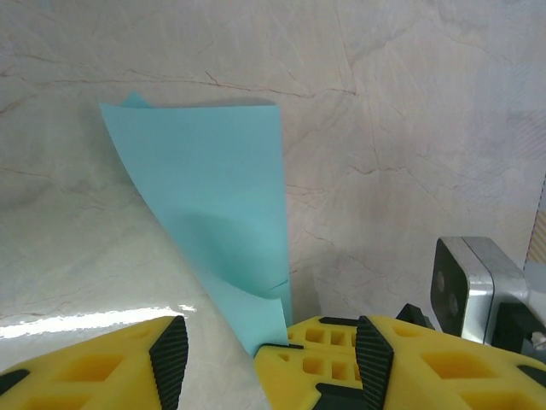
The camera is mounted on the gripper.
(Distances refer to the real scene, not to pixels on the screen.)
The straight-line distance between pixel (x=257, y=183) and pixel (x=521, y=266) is 53.1 cm.
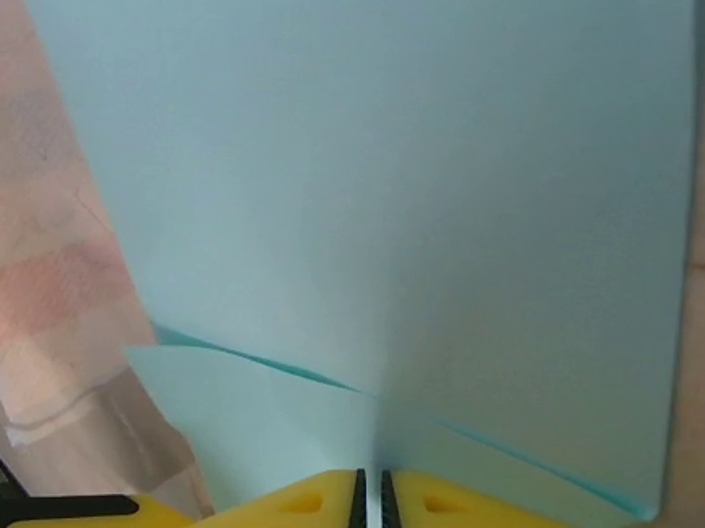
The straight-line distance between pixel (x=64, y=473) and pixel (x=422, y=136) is 26.9 cm.
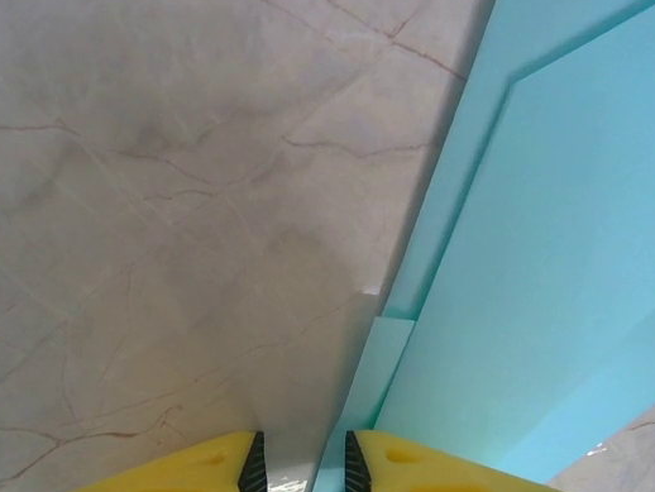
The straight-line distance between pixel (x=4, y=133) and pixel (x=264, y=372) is 5.3 cm.
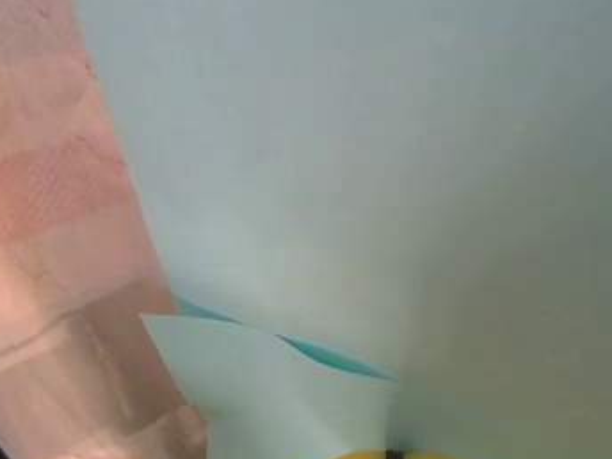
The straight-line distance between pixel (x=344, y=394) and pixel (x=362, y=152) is 3.7 cm.
